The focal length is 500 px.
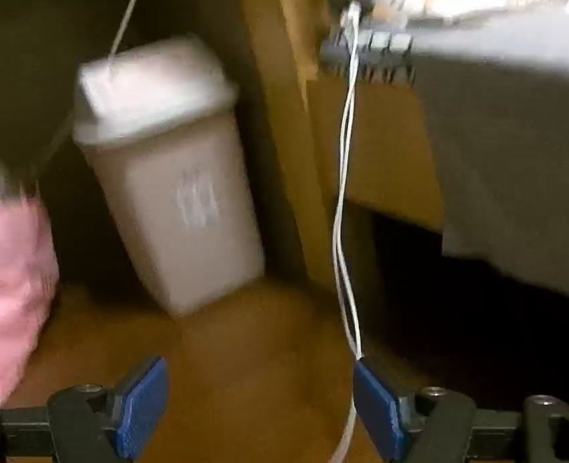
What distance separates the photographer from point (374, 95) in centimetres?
53.1

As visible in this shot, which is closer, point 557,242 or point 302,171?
point 557,242

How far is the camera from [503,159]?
0.408 m

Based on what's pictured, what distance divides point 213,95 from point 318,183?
0.202m

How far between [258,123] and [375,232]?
241mm

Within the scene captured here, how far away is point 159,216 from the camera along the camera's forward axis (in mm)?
736

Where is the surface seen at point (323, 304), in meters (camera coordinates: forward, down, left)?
(0.752, 0.110, -0.059)

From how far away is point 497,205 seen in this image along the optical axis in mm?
440

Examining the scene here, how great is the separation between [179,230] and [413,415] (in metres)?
0.693

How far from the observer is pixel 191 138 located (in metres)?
0.719

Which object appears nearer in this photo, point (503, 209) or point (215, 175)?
point (503, 209)

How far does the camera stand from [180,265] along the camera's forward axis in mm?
780

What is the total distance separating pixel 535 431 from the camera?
0.078m

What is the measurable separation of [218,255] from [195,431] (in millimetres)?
314

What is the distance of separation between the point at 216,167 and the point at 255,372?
1.030ft

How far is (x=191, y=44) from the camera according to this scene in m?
0.739

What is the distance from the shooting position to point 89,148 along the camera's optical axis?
68.3cm

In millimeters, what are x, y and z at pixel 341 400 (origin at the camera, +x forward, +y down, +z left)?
(574, 201, -69)

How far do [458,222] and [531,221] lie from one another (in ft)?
0.322

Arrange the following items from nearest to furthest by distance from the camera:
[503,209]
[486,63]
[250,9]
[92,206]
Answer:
[486,63] < [503,209] < [250,9] < [92,206]

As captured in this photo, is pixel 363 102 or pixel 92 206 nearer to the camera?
pixel 363 102

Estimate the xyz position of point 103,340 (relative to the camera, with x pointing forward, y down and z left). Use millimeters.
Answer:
(780, 180, 300)

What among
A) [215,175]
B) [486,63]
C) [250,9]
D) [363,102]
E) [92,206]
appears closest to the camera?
[486,63]
